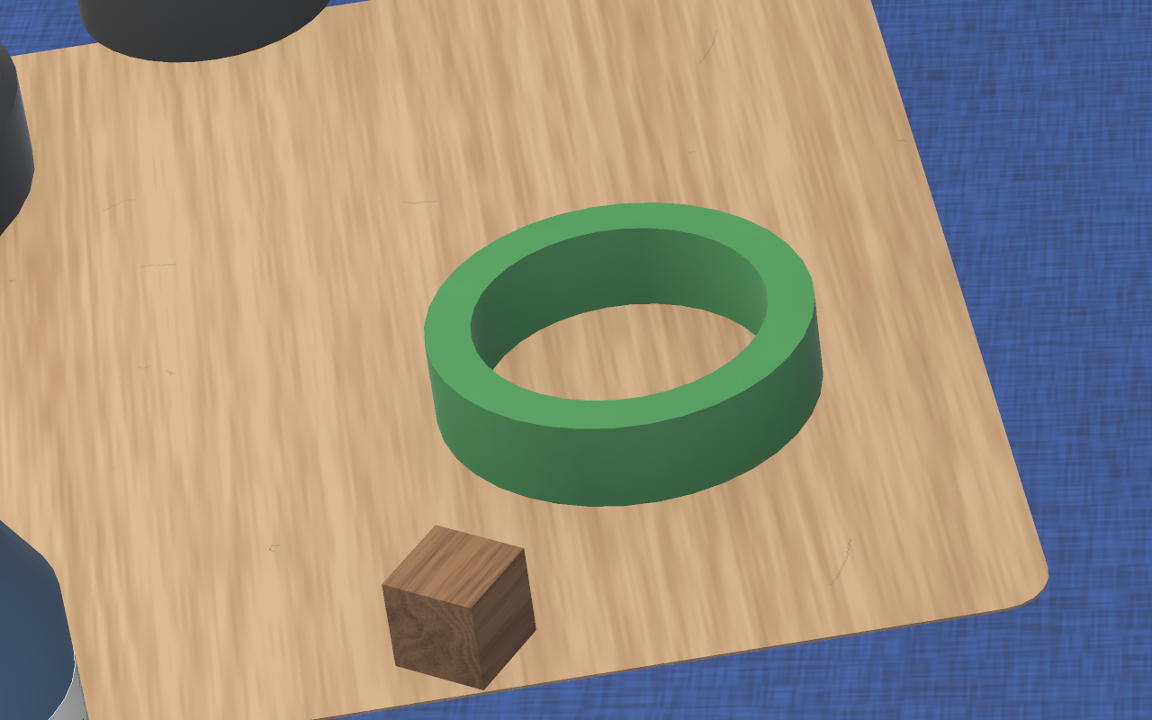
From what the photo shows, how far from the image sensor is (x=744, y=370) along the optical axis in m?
1.30

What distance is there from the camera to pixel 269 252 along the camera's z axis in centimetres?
141.4

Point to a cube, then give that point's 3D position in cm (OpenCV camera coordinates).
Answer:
(459, 607), at (-2.7, 5.8, 123.7)

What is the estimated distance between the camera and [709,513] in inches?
51.04

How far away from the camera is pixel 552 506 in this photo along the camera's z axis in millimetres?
1306

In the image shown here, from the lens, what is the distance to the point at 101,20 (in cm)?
150.6

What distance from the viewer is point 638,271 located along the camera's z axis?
4.488ft

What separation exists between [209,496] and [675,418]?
0.12 meters

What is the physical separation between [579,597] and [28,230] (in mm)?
240

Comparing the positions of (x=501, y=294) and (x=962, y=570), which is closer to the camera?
(x=962, y=570)

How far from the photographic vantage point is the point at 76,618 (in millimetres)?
1291

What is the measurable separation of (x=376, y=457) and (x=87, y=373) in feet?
0.30

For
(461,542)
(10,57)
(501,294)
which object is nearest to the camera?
(461,542)

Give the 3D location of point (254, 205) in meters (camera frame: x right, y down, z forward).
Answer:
(-0.088, -0.042, 1.434)

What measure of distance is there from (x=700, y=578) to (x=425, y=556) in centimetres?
7.0

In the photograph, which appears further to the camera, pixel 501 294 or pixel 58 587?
pixel 501 294

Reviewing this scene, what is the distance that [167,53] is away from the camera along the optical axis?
1.50 metres

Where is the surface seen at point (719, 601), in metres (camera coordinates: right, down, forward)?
(0.035, 0.058, 1.267)
